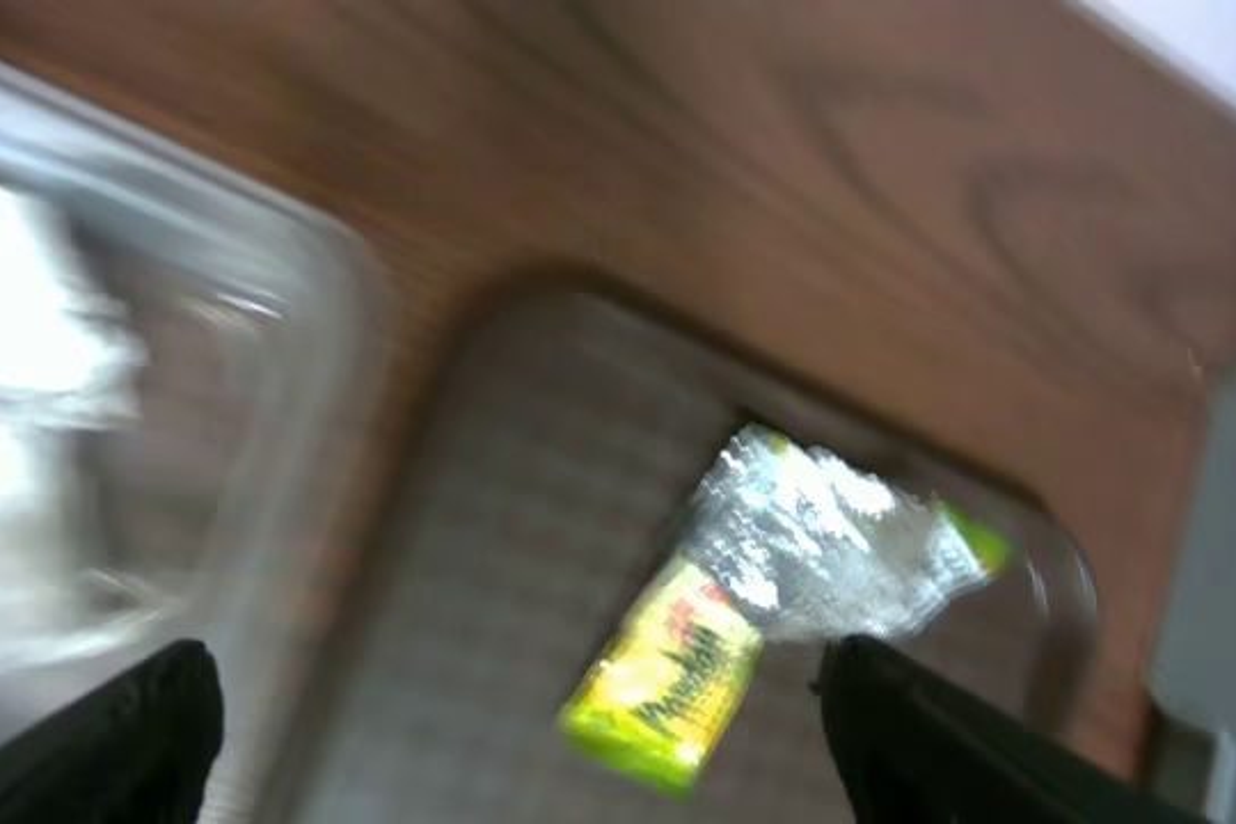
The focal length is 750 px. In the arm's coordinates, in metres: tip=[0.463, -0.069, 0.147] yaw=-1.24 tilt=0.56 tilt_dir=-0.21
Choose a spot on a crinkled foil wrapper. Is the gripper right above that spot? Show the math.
Crinkled foil wrapper: pixel (838, 557)
Going straight down, the gripper lands at: (366, 524)
Gap right in the image ≈ 0.181 m
Gap up in the image ≈ -0.018 m
Image right, in the arm's axes = (cos(yaw), sin(yaw)) = (cos(-1.24), sin(-1.24)) = (0.325, -0.946)
Image up, in the arm's axes = (-sin(yaw), cos(yaw)) = (0.946, 0.325)
Move = gap right · image right + gap up · image up = 0.181 · (0.325, -0.946) + (-0.018) · (0.946, 0.325) = (0.042, -0.177) m
Target = tip + move = (0.463, -0.069) + (0.042, -0.177) = (0.505, -0.246) m
Length of the move = √(0.042² + (-0.177)²) = 0.182 m
Lined up (within 0.02 m)? 0.182 ≥ 0.02, so no
